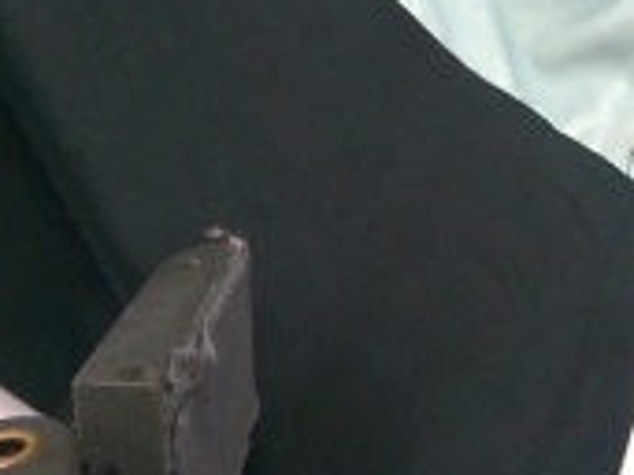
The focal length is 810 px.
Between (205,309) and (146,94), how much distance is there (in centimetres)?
10.8

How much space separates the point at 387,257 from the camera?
0.185m

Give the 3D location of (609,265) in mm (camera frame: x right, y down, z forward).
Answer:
(73, 7, 193)

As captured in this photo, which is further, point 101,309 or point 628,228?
point 628,228

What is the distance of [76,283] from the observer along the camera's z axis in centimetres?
16.7

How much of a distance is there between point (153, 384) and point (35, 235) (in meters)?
0.107

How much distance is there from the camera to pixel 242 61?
195 millimetres

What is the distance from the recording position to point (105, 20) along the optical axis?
0.603ft

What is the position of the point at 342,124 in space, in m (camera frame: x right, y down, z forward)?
(0.007, -0.027, 0.198)

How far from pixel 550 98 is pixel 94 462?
177mm

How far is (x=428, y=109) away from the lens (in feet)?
0.675

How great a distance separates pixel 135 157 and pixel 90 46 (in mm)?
27

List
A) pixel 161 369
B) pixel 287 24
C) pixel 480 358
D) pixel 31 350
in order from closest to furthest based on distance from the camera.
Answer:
pixel 161 369 → pixel 31 350 → pixel 480 358 → pixel 287 24

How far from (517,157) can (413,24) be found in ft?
0.150

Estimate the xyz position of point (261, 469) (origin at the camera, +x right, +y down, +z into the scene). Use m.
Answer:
(-0.010, 0.043, 0.146)

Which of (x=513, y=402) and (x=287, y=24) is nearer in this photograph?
(x=513, y=402)

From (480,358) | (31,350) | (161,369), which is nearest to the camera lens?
(161,369)

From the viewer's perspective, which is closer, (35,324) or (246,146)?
(35,324)

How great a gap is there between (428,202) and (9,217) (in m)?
0.093

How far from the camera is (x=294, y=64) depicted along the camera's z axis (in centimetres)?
20.0

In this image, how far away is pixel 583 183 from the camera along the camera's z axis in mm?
204

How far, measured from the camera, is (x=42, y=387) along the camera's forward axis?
0.149 m

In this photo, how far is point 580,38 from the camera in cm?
22.5
